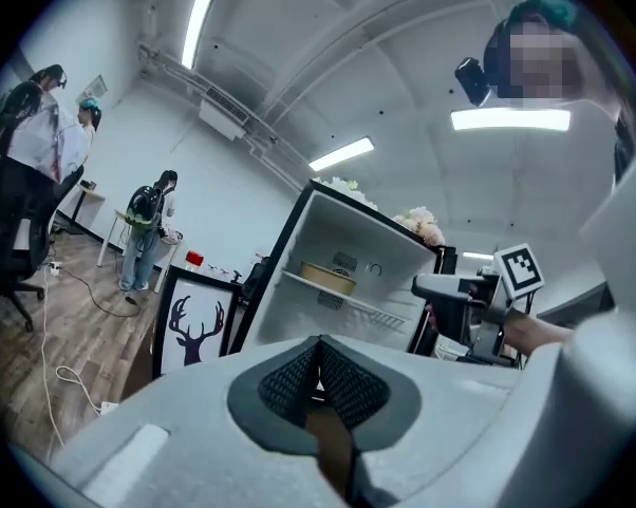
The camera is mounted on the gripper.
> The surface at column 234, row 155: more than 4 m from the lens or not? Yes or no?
no
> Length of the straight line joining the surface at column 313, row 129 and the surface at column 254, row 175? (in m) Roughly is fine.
1.5 m
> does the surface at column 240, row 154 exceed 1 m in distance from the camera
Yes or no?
yes
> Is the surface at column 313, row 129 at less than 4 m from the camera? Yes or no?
yes
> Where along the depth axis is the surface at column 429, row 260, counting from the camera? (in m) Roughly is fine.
0.4 m
